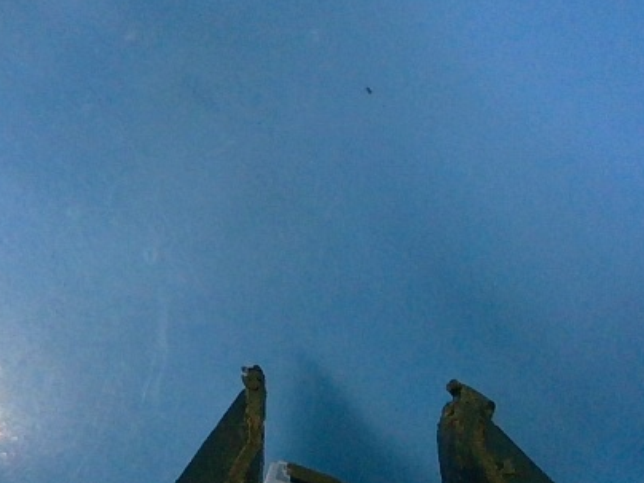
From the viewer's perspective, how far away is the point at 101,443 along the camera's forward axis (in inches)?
4.35

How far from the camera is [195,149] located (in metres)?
0.12

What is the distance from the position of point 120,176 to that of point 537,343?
87 mm

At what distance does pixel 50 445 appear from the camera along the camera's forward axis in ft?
0.36

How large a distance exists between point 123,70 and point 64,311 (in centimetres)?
4.8

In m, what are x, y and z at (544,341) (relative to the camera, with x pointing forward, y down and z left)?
(0.125, 0.020, -0.043)

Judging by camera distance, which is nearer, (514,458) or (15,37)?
(514,458)

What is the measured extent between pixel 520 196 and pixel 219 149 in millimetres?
61

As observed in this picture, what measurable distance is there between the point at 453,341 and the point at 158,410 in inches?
2.23

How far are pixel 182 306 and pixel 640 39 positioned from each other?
4.37 inches

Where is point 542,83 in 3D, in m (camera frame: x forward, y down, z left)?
(0.135, -0.033, -0.045)

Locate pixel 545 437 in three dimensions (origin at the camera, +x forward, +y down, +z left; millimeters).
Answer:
(121, 37, -42)

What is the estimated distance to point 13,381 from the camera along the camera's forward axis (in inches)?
4.36

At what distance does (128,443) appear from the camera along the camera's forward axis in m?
0.11

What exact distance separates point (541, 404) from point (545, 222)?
3.6cm

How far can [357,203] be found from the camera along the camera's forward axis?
0.12 m

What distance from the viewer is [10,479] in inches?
4.24

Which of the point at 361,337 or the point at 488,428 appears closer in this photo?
the point at 488,428

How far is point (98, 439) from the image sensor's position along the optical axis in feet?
0.36

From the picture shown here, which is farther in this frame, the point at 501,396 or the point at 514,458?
the point at 501,396

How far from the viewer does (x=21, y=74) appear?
121mm
